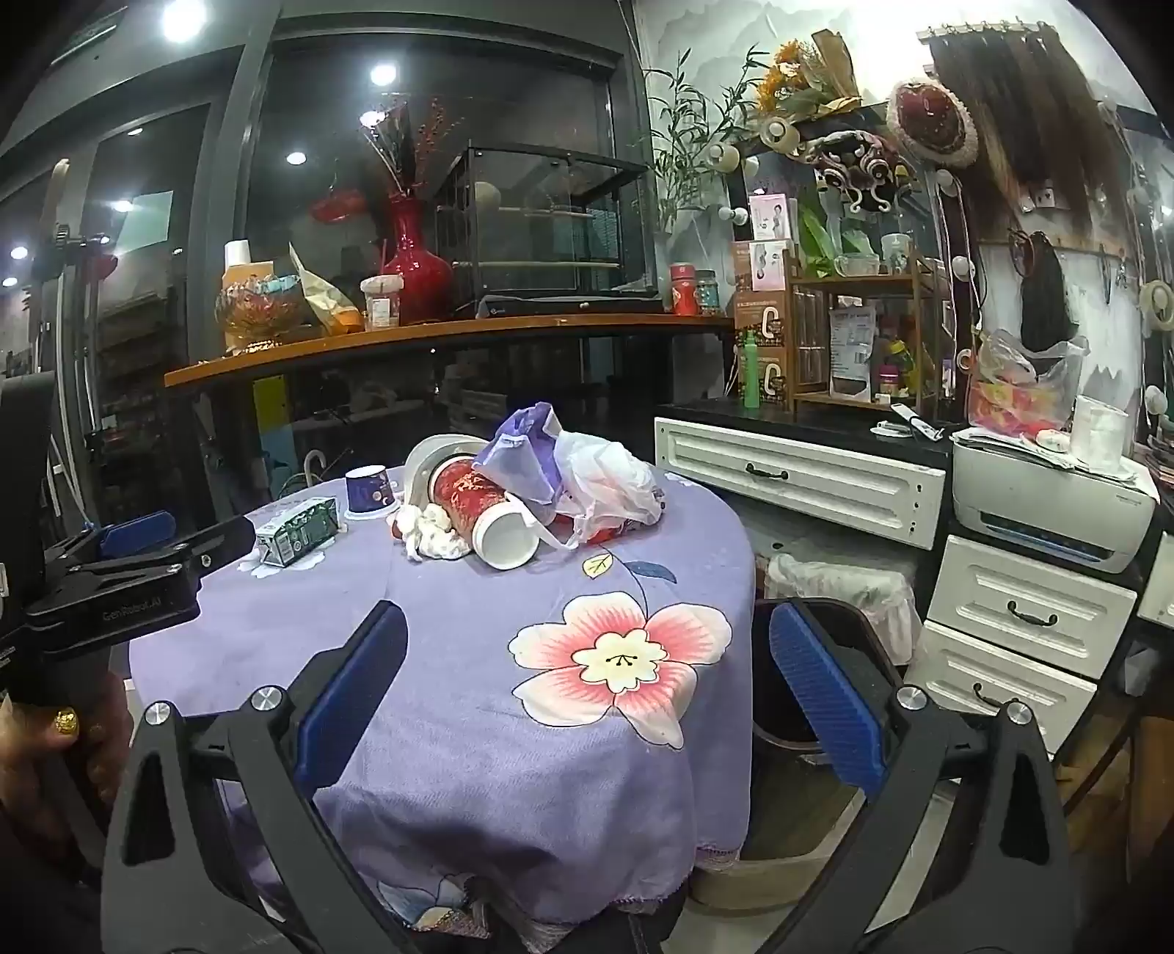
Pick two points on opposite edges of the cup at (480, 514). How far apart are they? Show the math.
Actual size ≈ 6.3 cm
Endpoints: (459, 534), (506, 493)
Size in pixels = √((506 - 459)² + (534 - 493)²) = 62 px
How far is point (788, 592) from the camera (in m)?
0.881
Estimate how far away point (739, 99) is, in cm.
100.5
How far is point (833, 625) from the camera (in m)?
0.583
